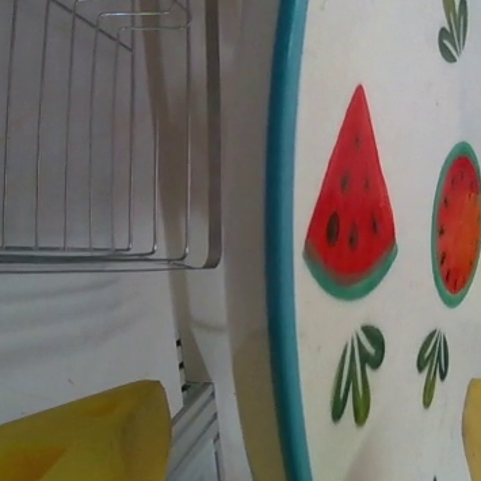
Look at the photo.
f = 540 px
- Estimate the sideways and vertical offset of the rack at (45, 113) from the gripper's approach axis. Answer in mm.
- 217 millimeters to the left, 45 millimeters down
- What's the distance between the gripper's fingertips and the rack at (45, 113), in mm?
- Approximately 416 millimeters
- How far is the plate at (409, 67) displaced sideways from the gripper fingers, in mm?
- 19 millimeters to the right
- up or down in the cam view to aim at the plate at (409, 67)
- Up
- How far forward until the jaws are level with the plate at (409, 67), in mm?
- Approximately 38 millimeters
